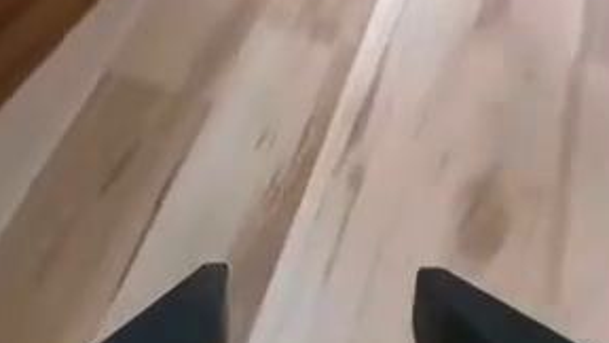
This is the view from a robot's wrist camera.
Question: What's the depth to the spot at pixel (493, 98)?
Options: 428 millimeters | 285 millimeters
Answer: 285 millimeters

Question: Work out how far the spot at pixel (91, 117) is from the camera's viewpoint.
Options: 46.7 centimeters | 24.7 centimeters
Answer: 24.7 centimeters

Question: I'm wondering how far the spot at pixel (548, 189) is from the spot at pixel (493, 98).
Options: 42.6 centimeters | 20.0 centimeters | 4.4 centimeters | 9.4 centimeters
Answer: 4.4 centimeters

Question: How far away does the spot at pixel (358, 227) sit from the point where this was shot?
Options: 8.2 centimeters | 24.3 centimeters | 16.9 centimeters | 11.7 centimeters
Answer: 24.3 centimeters

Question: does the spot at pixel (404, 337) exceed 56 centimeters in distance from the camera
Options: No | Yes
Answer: No

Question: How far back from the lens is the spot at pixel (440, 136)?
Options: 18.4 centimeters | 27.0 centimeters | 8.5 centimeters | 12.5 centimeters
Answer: 27.0 centimeters

